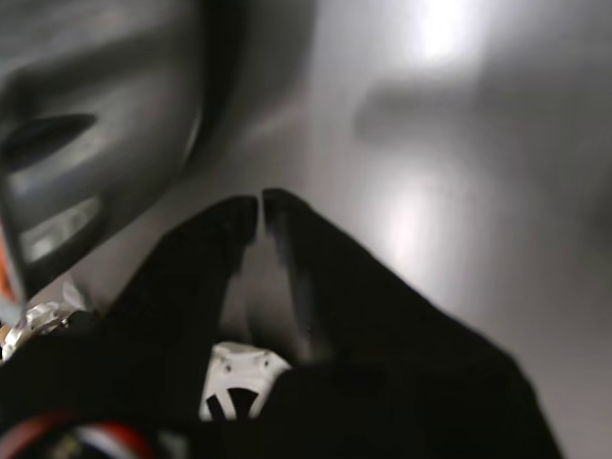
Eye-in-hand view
I'd like the distance from the camera to the spot at (452, 2). Use cm. Answer: approx. 11 cm
distance camera the spot at (448, 195)
Use cm. Answer: approx. 14 cm
Is the spot at (298, 129) farther from the camera than the spot at (493, 84), or is it the other way around? Answer: the spot at (298, 129)
Now find how far the spot at (493, 84) is from the spot at (93, 18). Use cm. Answer: approx. 11 cm
Compare the depth of the spot at (461, 131) and the spot at (521, 53). Which is farther? Answer: the spot at (461, 131)
If I'm looking through this camera, how far away is the spot at (93, 18)? Use cm. Answer: approx. 10 cm
